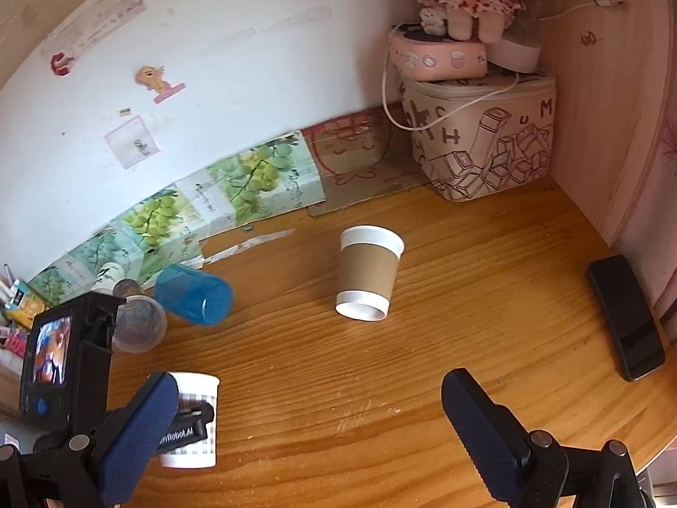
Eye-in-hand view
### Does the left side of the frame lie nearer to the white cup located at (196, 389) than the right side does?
Yes.

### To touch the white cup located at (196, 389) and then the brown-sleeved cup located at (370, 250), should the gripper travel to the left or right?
Right.

